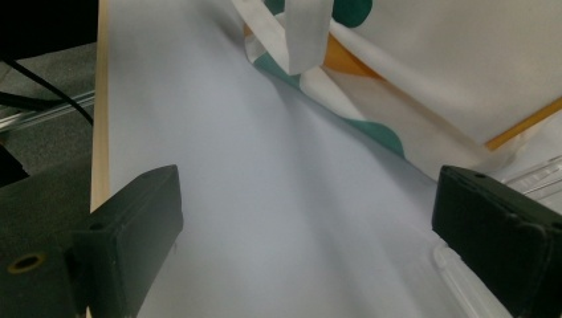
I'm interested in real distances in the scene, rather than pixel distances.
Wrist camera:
1. Let me check the distance from point 13,81 to point 424,203. Round it.
About 1.90 metres
2. So how far away from us is point 155,256 in this picture? Round it.
About 0.08 metres
3. Less than 0.081 metres between the lens and point 237,232? Write 1 for yes and 0 for no.
0
4. Range to point 424,203? Round it.
About 0.19 metres
5. So how far away from us is point 484,60 in this picture? Round it.
About 0.14 metres
